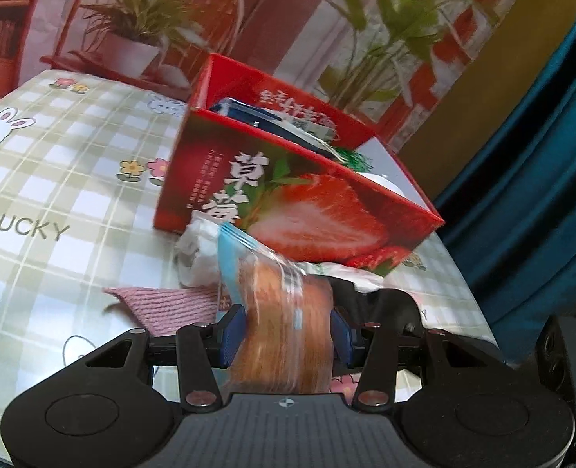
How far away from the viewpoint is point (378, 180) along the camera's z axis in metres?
0.324

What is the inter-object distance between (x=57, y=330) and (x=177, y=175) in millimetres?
158

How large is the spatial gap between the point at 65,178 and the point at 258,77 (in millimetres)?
292

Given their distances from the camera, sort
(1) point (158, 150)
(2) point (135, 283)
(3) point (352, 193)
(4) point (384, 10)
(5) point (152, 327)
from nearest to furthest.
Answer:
(5) point (152, 327), (2) point (135, 283), (3) point (352, 193), (1) point (158, 150), (4) point (384, 10)

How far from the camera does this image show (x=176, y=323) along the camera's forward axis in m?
0.202

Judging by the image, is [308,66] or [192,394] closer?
[192,394]

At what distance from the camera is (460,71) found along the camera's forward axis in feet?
1.901

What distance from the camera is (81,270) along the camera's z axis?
19.5cm

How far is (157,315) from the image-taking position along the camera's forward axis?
7.69 inches

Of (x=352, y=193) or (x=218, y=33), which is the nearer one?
(x=352, y=193)

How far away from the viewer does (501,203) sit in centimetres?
59.5

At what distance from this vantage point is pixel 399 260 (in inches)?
14.58

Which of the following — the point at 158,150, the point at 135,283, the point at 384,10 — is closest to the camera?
the point at 135,283

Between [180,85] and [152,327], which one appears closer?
[152,327]

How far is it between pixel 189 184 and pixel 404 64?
0.619 metres

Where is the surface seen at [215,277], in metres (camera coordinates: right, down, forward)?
(-0.056, 0.033, 0.220)

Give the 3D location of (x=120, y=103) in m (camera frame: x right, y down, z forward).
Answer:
(-0.271, -0.215, 0.385)

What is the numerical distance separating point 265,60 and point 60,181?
0.502 m

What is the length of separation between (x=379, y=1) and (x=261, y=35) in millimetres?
277

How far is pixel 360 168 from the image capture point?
33.7 cm

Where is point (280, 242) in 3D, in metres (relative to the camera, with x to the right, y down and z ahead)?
(-0.008, 0.009, 0.305)

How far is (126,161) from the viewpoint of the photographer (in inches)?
12.02

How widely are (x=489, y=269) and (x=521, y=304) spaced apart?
0.417ft
